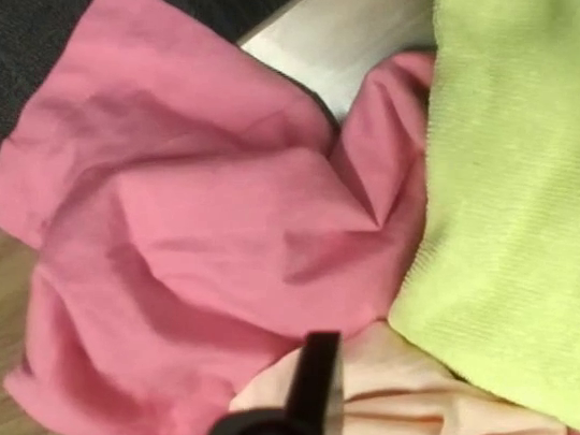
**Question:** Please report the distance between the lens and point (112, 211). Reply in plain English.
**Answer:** Point (112, 211) sits 275 millimeters from the camera.

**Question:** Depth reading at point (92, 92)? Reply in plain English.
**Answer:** The scene depth at point (92, 92) is 306 millimeters.

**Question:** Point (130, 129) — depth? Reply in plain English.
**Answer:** The image puts point (130, 129) at a depth of 293 millimeters.

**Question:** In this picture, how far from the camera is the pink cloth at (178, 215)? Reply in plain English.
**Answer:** From where the picture was taken, the pink cloth at (178, 215) is about 271 millimeters away.

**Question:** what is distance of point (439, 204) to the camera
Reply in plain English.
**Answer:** The image puts point (439, 204) at a depth of 250 millimeters.

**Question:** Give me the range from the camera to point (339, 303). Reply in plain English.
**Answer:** Point (339, 303) is at a depth of 266 millimeters.

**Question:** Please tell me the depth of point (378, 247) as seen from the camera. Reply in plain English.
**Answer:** The distance between the lens and point (378, 247) is 269 millimeters.

